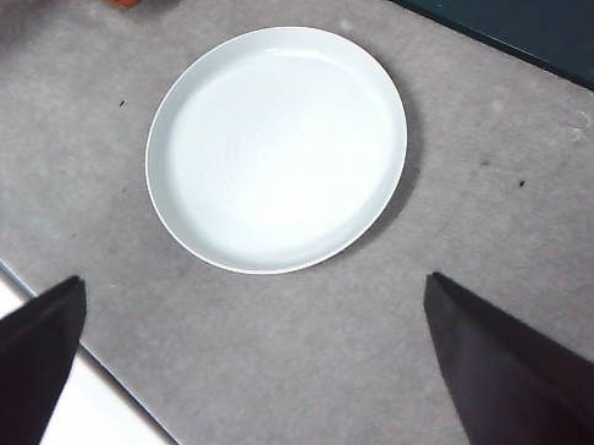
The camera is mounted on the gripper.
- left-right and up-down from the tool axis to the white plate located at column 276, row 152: Right: 0.015 metres; down: 0.065 metres
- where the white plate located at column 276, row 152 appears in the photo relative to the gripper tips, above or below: Above
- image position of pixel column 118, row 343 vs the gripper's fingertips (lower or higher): Lower
